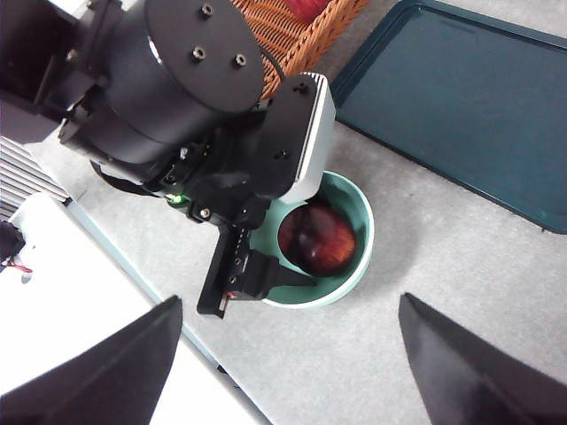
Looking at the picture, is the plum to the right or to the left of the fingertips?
Right.
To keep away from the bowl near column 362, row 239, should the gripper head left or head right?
Left.
